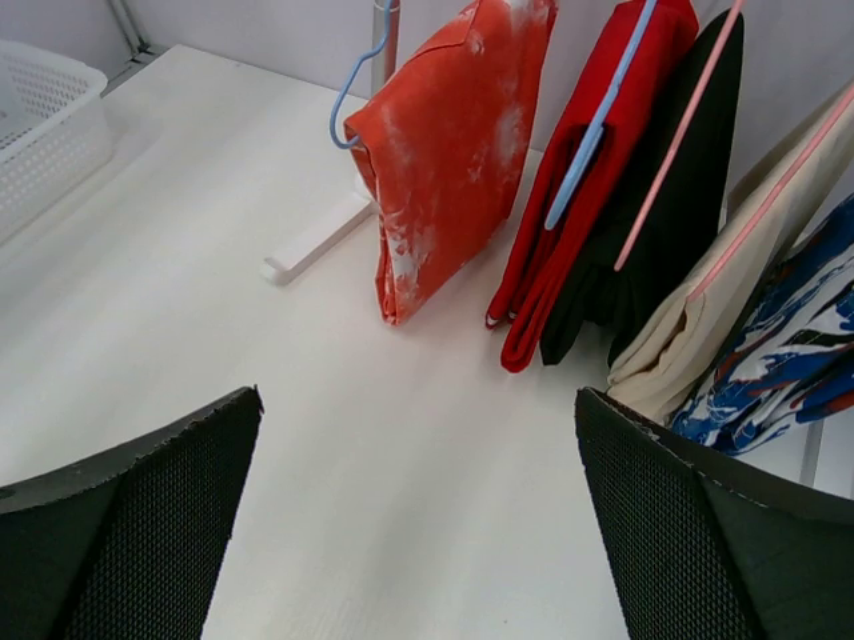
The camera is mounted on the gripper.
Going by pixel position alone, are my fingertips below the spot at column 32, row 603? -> No
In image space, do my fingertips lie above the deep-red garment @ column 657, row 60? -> No
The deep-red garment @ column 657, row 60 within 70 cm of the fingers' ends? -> Yes
